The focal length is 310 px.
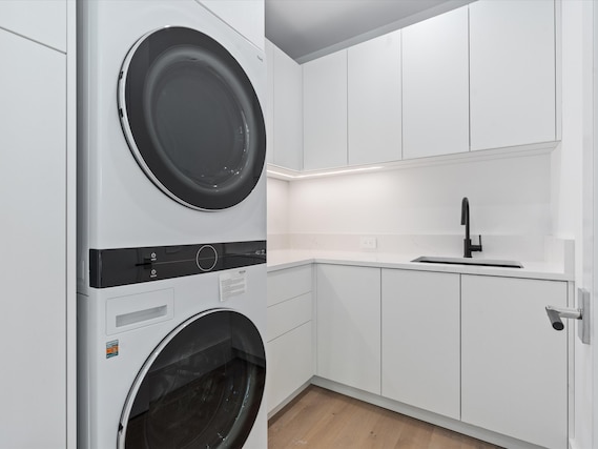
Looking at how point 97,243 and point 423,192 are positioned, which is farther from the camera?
point 423,192

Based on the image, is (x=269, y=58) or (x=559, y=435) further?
(x=269, y=58)

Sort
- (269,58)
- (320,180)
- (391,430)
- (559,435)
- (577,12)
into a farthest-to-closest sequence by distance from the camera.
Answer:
(320,180)
(269,58)
(391,430)
(559,435)
(577,12)

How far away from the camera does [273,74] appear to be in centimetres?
212

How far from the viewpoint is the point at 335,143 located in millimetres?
2317

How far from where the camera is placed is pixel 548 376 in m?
1.49

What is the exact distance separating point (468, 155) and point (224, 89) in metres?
1.57

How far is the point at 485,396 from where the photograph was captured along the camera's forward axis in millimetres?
1616

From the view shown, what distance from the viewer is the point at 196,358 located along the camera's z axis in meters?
0.96

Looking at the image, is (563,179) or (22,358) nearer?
(22,358)

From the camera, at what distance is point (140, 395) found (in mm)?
799

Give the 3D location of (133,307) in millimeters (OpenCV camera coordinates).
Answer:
(-434, 218, 801)

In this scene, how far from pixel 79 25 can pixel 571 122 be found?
1883 millimetres

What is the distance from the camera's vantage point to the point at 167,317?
88 centimetres

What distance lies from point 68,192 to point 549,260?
2.32 metres

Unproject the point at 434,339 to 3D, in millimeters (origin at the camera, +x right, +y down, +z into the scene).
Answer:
(731, 622, 1742)

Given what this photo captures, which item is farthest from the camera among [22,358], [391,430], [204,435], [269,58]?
[269,58]

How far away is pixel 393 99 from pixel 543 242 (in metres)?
1.27

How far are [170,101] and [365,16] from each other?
202cm

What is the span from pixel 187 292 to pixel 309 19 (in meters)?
2.21

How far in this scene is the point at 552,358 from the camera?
4.86 ft

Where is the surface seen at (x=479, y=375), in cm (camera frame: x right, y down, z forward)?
(91, 76, 163)

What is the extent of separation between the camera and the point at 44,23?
26.3 inches
